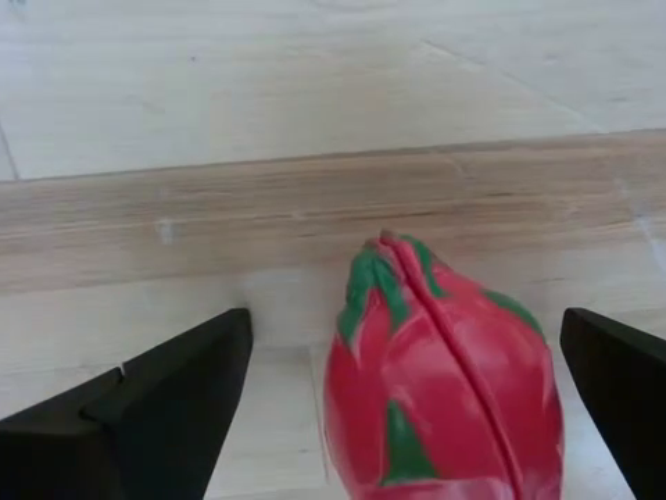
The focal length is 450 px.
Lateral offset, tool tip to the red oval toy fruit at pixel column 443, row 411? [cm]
0.2 cm right
